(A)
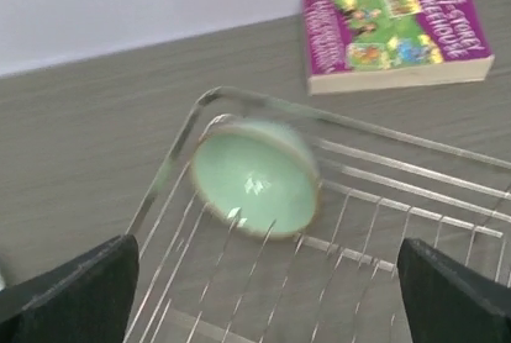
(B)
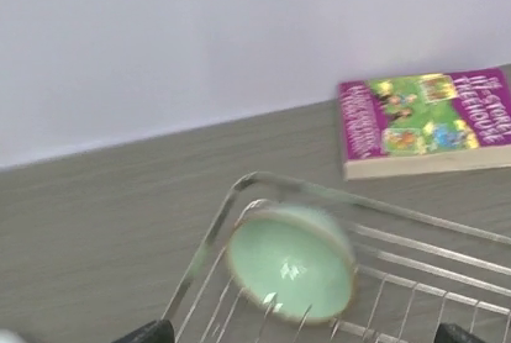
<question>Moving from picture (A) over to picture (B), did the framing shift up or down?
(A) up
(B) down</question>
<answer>(A) up</answer>
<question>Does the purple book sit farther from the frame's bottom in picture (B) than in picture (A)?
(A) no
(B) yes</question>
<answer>(A) no</answer>
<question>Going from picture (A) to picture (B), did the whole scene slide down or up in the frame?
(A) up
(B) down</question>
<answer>(B) down</answer>
